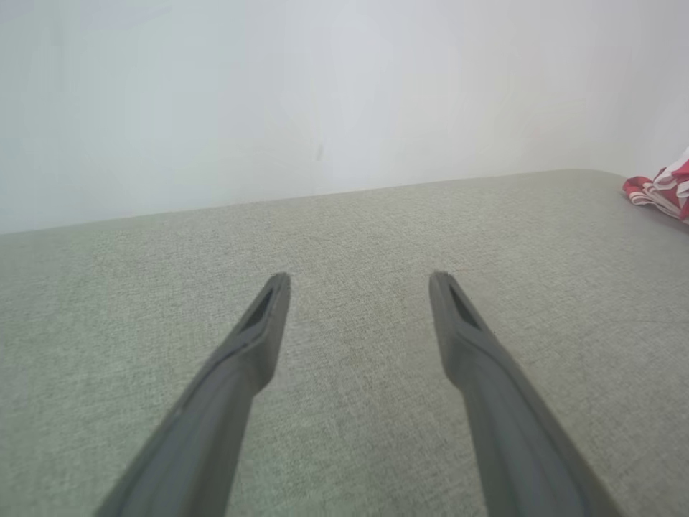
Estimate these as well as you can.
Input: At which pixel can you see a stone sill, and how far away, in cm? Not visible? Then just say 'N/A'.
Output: N/A
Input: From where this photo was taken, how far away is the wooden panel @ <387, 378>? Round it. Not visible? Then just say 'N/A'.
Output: N/A
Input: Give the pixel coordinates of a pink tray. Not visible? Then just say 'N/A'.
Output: N/A
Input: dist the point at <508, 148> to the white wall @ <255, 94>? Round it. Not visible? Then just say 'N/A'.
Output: 47cm.
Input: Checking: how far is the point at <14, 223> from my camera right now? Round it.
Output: 40cm.
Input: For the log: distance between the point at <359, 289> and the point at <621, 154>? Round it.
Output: 91cm.
